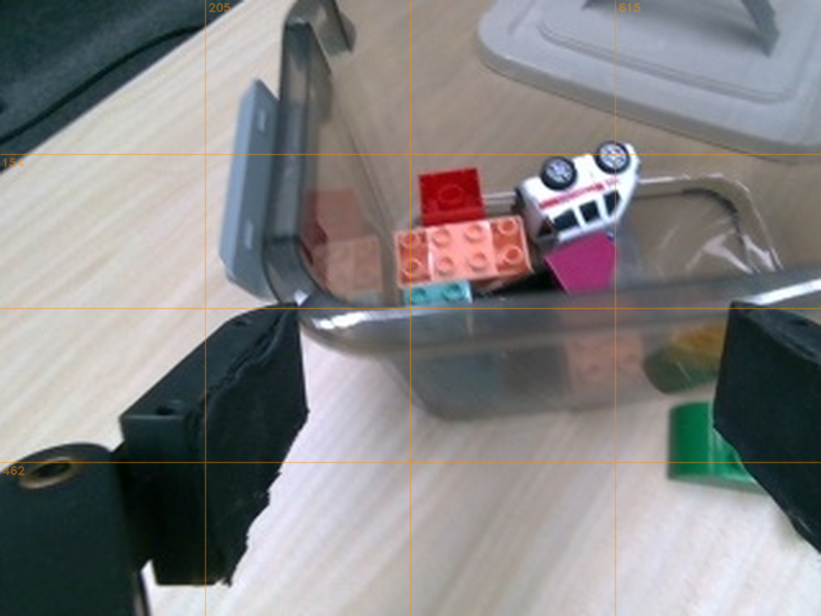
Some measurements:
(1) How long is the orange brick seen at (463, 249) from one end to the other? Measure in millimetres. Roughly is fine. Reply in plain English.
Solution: About 65 millimetres, I think.
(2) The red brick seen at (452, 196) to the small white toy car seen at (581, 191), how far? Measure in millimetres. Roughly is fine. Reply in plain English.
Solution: Around 67 millimetres, point to point.
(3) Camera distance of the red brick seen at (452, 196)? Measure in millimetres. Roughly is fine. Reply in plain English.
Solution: It's roughly 290 millimetres from the lens.
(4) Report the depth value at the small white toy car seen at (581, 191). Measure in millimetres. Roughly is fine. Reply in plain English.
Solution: About 264 millimetres.
